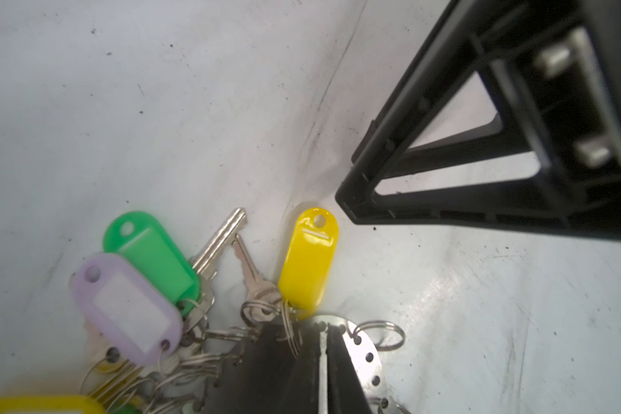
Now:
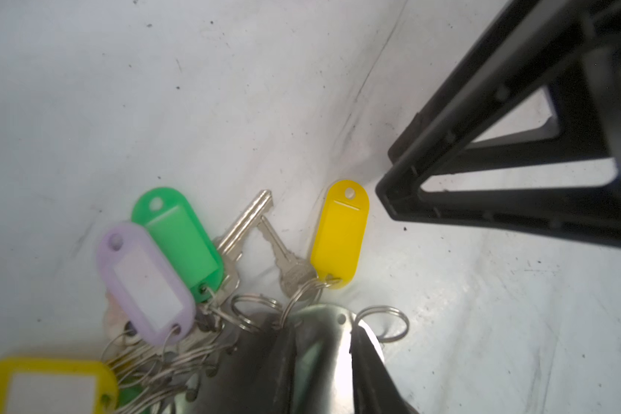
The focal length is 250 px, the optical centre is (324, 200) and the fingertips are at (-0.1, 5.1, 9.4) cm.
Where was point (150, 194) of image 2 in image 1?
[120, 219]
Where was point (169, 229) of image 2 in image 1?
[143, 251]
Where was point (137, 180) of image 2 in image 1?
[105, 206]
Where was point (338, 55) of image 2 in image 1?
[299, 67]
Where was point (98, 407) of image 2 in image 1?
out of view
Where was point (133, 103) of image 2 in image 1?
[96, 131]
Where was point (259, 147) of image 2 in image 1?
[226, 163]
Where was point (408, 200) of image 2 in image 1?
[365, 205]
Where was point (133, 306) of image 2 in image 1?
[117, 332]
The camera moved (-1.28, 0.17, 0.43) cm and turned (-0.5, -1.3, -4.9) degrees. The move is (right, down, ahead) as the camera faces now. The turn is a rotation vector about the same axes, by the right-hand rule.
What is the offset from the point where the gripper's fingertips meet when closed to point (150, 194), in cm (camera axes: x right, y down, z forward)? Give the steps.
Match in image 1: (120, 219)
Lens distortion: small
Without the rotation = (120, 219) rotated by (0.5, 1.3, 4.9) degrees = (129, 200)
Disparity in x = 129 - 150 = -21 px
Pixels from centre = 129 - 324 = -195 px
Depth = (focal length * move right - pixels from centre * move ahead) / disparity = (250 * (-1.28) - (-195) * 0.43) / (-21) = (-320 - (-83.85)) / (-21) = -236.15 / (-21) = 11.2 cm
Right of the camera = (x - centre x) * depth / focal length = (150 - 324) * 11.2 / 250 = -7.8 cm
Down from the camera = (y - centre y) * depth / focal length = (194 - 200) * 11.2 / 250 = -0.3 cm
From the fingertips = (right, down, depth) - fingertips = (-7.8, -0.3, 11.2) - (-0.1, 5.1, 9.4) = (-7.7, -5.4, 1.8) cm
Would the fingertips close on that exact spot? no
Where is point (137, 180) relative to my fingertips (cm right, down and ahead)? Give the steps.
Match in image 1: (105, 206)
Lens distortion: small
Without the rotation = (105, 206) rotated by (0.5, 1.3, 4.9) degrees = (115, 186)
Disparity in x = 115 - 137 = -22 px
Pixels from centre = 115 - 324 = -209 px
Depth = (focal length * move right - pixels from centre * move ahead) / disparity = (250 * (-1.28) - (-209) * 0.43) / (-22) = (-320 - (-89.87)) / (-22) = -230.13 / (-22) = 10.5 cm
Right of the camera = (x - centre x) * depth / focal length = (137 - 324) * 10.5 / 250 = -7.9 cm
Down from the camera = (y - centre y) * depth / focal length = (180 - 200) * 10.5 / 250 = -0.8 cm
From the fingertips = (right, down, depth) - fingertips = (-7.9, -0.8, 10.5) - (-0.1, 5.1, 9.4) = (-7.8, -5.9, 1.1) cm
Would the fingertips close on that exact spot? no
